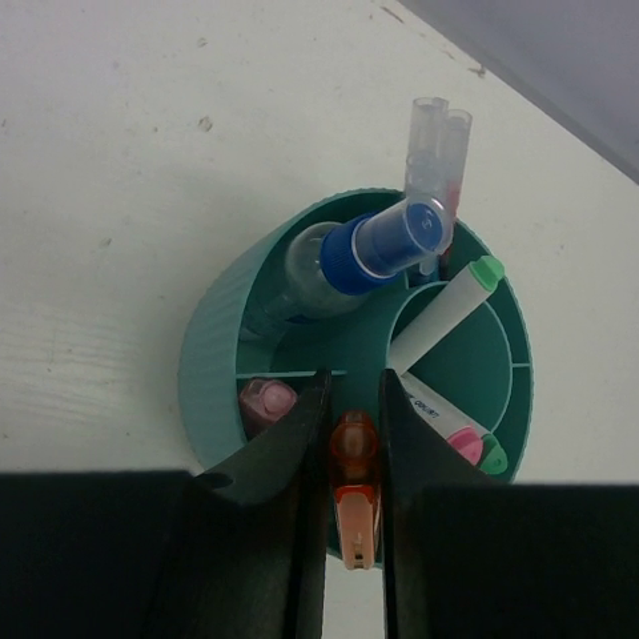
Input: Is the pink marker @ (265, 400) off the gripper's direction of travel by a distance of at most 50 mm?
Output: yes
Input: Quick question: the orange marker @ (354, 466) or the teal organiser @ (478, 366), which is farther from the gripper's fingertips?
Output: the teal organiser
Input: quick depth q: does the pink marker @ (265, 400) need to go farther from the cam or closer to the cam to get to the orange marker @ (354, 466)?
Output: closer
